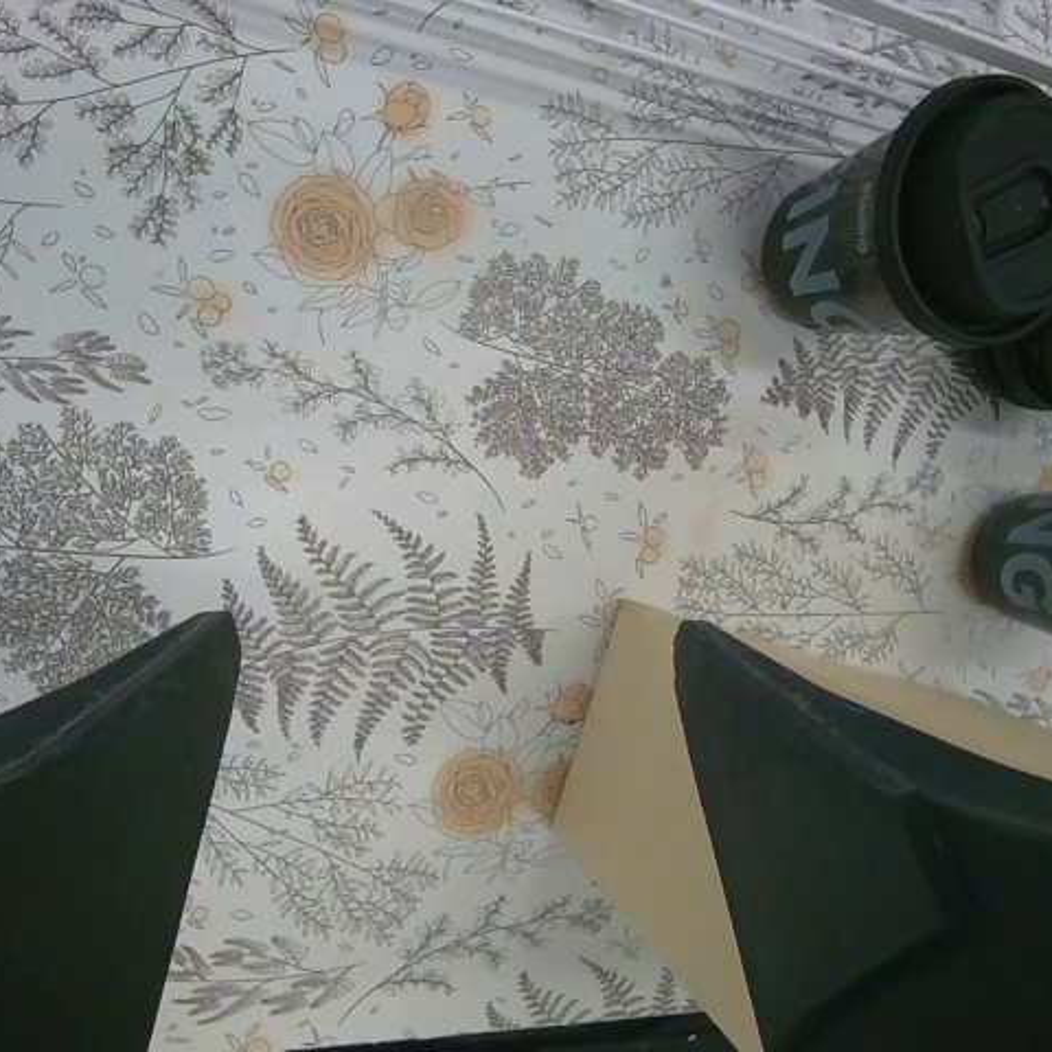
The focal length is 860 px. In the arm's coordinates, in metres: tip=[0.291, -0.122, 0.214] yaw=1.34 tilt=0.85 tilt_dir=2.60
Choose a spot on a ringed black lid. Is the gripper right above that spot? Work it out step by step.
Ringed black lid: at (1000, 191)
Spot straight below the gripper: (293, 541)
Error right in the picture ≈ 0.216 m
Error up in the picture ≈ 0.121 m
Picture right, in the arm's axes = (cos(yaw), sin(yaw)) = (cos(1.34), sin(1.34)) = (0.229, 0.973)
Picture up, in the arm's axes = (-sin(yaw), cos(yaw)) = (-0.973, 0.229)
Move = error right × picture right + error up × picture up = 0.216 × (0.229, 0.973) + 0.121 × (-0.973, 0.229) = (-0.068, 0.238) m
Goal = tip + move = (0.291, -0.122) + (-0.068, 0.238) = (0.223, 0.116) m
Length of the move = √((-0.068)² + 0.238²) = 0.248 m
Lined up (within 0.02 m)? 0.248 ≥ 0.02, so no
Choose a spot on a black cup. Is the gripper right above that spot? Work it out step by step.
Black cup: at (952, 231)
Spot straight below the gripper: (293, 541)
Error right in the picture ≈ 0.195 m
Error up in the picture ≈ 0.105 m
Picture right, in the arm's axes = (cos(yaw), sin(yaw)) = (cos(1.34), sin(1.34)) = (0.229, 0.973)
Picture up, in the arm's axes = (-sin(yaw), cos(yaw)) = (-0.973, 0.229)
Move = error right × picture right + error up × picture up = 0.195 × (0.229, 0.973) + 0.105 × (-0.973, 0.229) = (-0.058, 0.214) m
Goal = tip + move = (0.291, -0.122) + (-0.058, 0.214) = (0.233, 0.092) m
Length of the move = √((-0.058)² + 0.214²) = 0.222 m
Lined up (within 0.02 m)? 0.222 ≥ 0.02, so no
